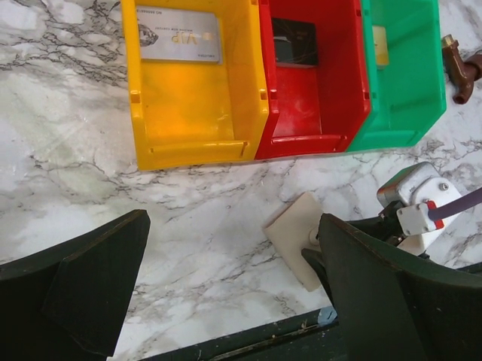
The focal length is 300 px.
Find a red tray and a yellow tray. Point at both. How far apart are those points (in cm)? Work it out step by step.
Red tray: at (320, 105), depth ~ 37.8 cm
Yellow tray: at (198, 113), depth ~ 32.7 cm
Offset in the image plane ~ 15.1 cm
Depth offset = 37.8 - 32.7 = 5.1 cm
Total distance = sqrt(offset in the image plane**2 + depth offset**2) = sqrt(15.1**2 + 5.1**2) = 15.9 cm
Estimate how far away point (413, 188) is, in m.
0.201
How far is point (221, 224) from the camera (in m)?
0.339
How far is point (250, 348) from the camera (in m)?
0.360
